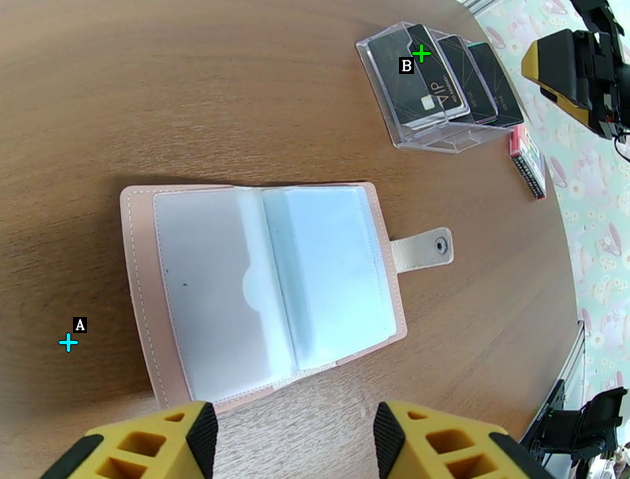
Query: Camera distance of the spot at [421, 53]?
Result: 22 cm
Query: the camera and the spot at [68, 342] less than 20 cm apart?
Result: yes
